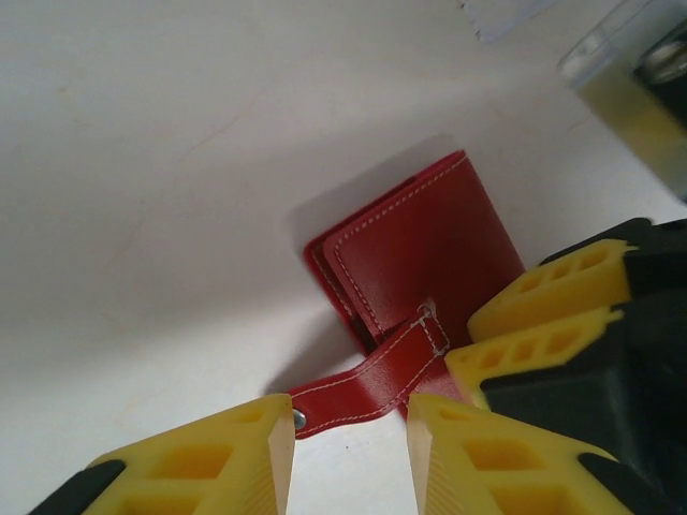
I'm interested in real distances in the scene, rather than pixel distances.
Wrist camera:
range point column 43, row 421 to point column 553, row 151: 23.4 centimeters
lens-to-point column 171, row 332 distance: 15.6 centimeters
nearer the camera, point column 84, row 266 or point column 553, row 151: Point column 84, row 266
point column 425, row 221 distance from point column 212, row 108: 9.0 centimeters
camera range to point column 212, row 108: 15.6 centimeters
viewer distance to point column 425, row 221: 16.0 centimeters
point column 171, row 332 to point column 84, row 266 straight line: 3.8 centimeters
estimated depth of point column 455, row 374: 13.1 centimeters
